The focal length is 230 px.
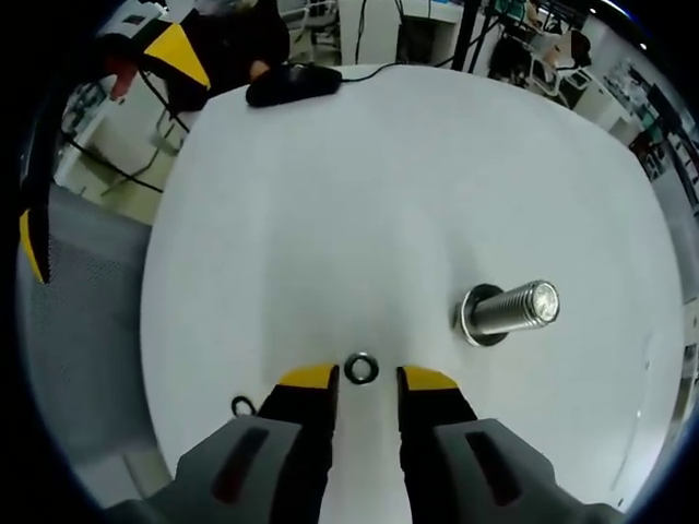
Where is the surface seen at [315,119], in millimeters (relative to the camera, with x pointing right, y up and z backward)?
(-40, 139, -184)

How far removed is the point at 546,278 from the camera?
0.13m

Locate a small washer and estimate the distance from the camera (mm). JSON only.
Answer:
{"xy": [359, 368], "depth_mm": 121}

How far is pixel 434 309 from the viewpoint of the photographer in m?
0.13

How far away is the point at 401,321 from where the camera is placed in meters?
0.13

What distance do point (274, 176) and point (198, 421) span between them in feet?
0.64

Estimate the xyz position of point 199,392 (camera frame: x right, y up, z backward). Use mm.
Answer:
(-109, -86, -114)

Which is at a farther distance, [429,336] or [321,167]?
[321,167]

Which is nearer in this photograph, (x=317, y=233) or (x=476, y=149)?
(x=317, y=233)

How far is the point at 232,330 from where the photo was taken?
0.420 feet

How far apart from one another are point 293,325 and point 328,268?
4.1 centimetres

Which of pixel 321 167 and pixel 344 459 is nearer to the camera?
pixel 344 459

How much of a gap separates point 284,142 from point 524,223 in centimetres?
21.2

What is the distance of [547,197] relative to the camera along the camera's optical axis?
15.7 cm

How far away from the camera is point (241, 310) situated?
0.432 feet

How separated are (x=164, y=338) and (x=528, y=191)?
0.33 m

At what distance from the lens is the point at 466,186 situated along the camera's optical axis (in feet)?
0.52

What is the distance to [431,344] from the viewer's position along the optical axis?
0.407 ft
